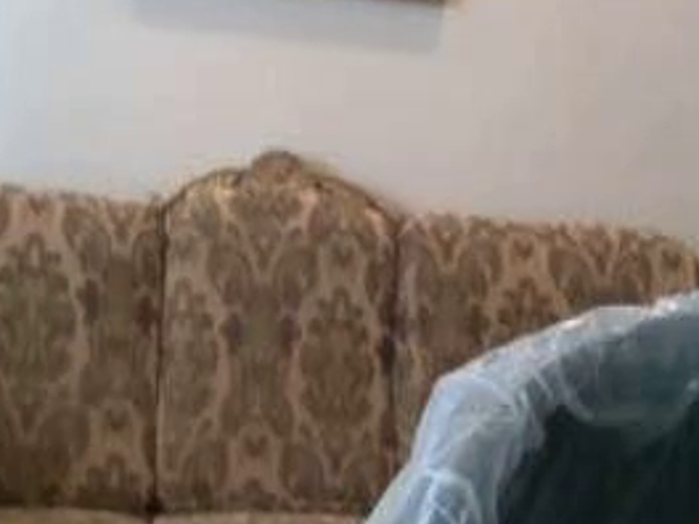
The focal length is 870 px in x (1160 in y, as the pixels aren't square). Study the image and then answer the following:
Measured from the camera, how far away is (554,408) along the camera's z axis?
0.23m

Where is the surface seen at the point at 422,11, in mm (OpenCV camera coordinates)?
(184, -478, 2261)

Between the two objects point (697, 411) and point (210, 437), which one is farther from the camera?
point (210, 437)

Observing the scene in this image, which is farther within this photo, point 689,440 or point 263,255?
point 263,255

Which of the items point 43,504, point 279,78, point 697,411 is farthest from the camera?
point 279,78

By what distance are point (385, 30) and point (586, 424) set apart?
2.07 m

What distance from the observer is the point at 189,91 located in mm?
2182

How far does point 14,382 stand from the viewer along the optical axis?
1.80 metres

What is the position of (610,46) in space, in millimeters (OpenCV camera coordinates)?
(689, -427, 2329)

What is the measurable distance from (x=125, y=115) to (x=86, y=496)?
2.419 feet

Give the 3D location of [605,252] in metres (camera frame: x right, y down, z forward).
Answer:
(0.600, -0.016, 2.040)

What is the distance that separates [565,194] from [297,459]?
0.94 metres

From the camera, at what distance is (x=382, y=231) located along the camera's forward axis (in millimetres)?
2007

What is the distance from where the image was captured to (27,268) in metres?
1.84

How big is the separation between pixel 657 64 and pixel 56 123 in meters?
1.56

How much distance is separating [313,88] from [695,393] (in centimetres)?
202.7

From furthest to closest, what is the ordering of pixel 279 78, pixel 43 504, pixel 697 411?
pixel 279 78 → pixel 43 504 → pixel 697 411

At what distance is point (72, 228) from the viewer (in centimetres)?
187.8

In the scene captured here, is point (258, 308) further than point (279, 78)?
No

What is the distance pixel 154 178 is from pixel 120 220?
0.913 feet

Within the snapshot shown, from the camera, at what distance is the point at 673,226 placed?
7.748 feet

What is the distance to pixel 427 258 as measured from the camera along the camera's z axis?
78.17 inches

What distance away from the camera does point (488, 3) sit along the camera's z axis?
2.28 m
